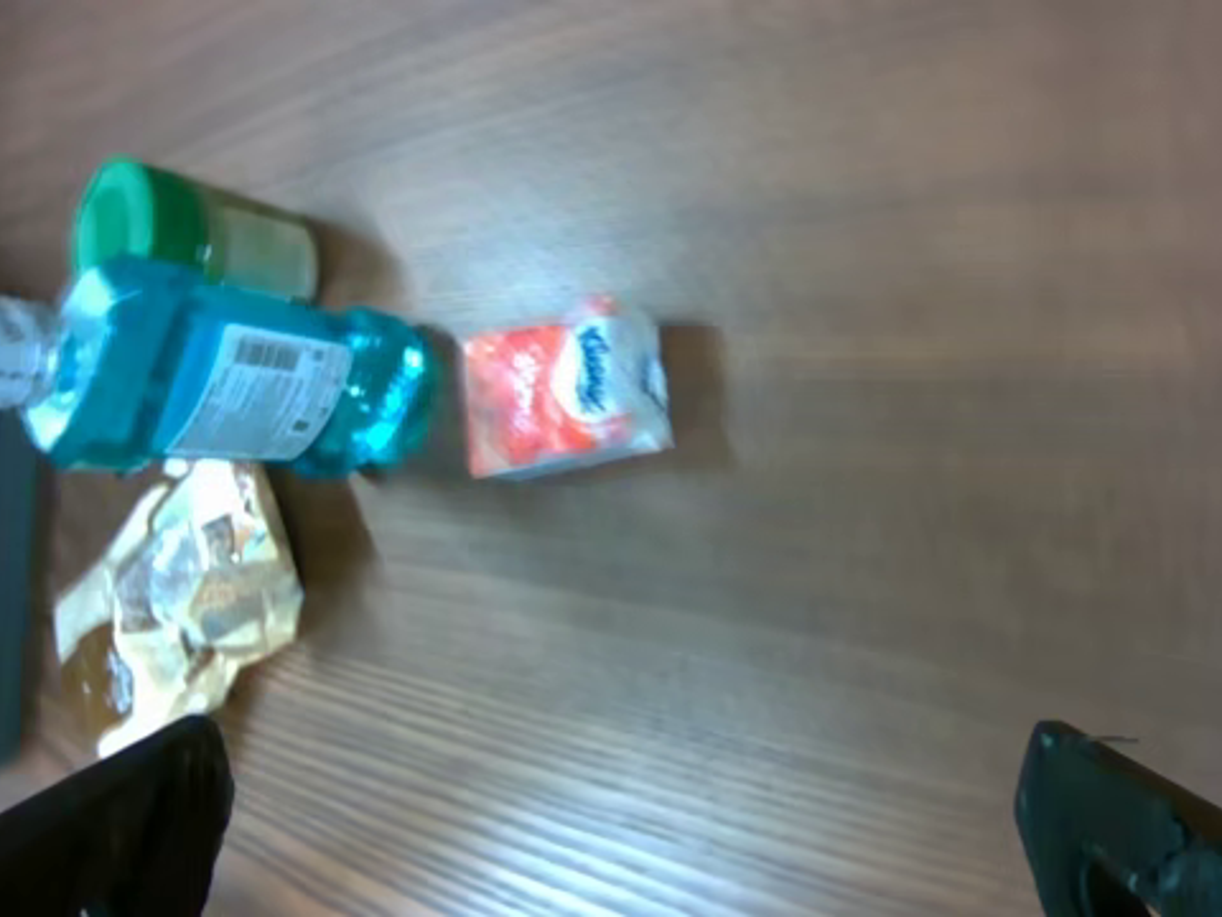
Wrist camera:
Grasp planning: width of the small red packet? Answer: It measures about 0.050 m.
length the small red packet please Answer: Maybe 0.073 m.
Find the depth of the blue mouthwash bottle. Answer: Maybe 0.276 m.
